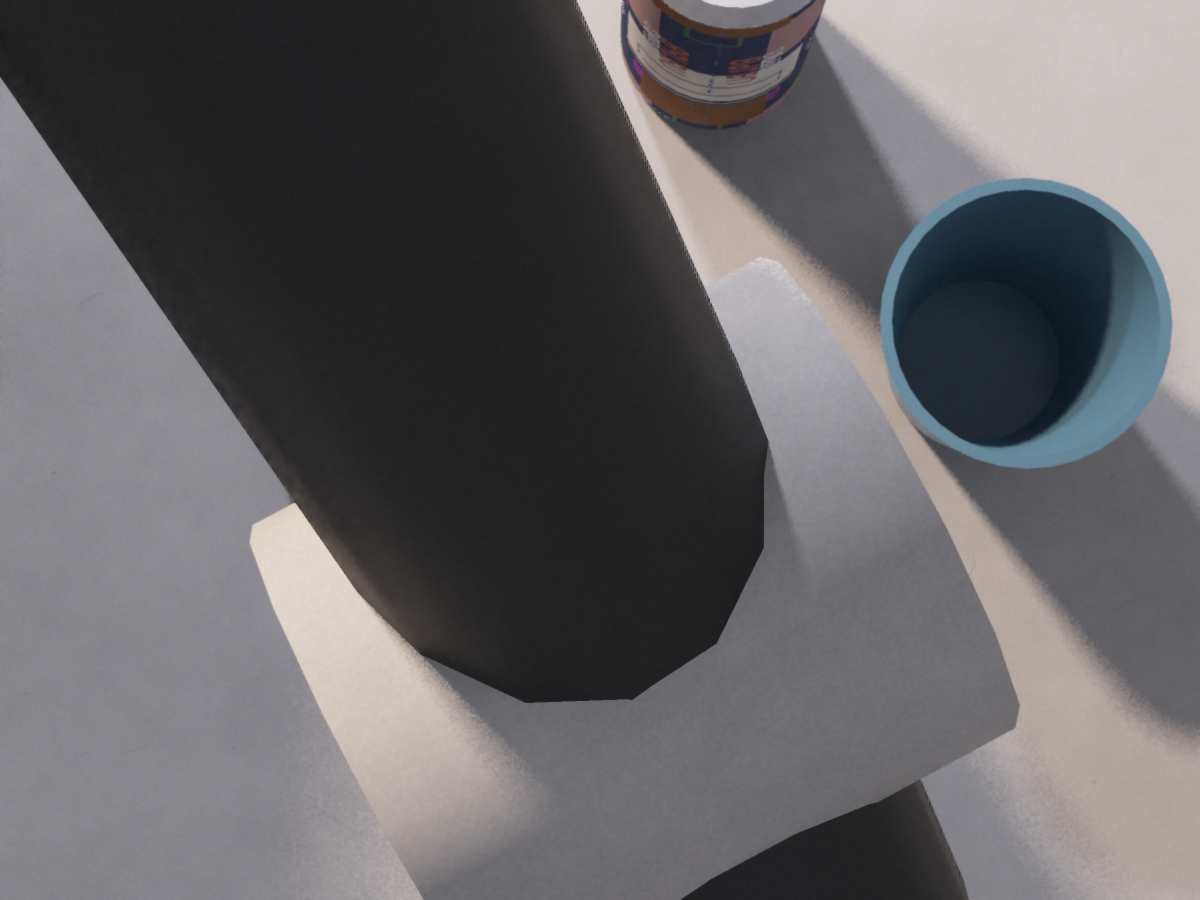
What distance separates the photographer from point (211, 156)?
276mm

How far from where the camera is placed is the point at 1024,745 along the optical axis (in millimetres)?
772

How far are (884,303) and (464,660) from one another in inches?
13.96

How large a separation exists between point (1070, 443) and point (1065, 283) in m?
0.065

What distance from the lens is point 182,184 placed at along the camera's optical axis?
280 millimetres

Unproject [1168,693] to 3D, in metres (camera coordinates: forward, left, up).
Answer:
(0.774, -0.159, -0.068)

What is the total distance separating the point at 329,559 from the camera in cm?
37.0

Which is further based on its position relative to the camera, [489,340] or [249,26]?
[489,340]

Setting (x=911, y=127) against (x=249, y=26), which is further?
(x=911, y=127)

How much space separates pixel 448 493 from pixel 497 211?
1.67 inches

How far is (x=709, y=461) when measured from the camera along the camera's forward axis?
1.122ft

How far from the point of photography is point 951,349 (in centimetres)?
77.7

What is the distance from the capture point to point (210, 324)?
30.4 centimetres

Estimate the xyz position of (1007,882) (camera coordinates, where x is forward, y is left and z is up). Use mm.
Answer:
(770, -113, -120)

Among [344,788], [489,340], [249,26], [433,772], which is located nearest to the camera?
[249,26]

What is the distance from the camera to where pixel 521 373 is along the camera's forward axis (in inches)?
12.19

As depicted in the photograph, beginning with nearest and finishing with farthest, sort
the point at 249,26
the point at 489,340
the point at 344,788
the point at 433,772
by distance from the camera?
the point at 249,26, the point at 489,340, the point at 433,772, the point at 344,788

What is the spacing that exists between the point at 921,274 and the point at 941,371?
0.154ft

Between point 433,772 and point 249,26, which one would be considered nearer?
point 249,26

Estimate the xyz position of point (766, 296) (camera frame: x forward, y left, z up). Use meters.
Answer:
(0.378, -0.023, 0.021)

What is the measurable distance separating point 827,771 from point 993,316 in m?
0.422

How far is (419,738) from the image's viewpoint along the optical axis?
1.173 ft

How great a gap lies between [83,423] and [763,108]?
210 mm
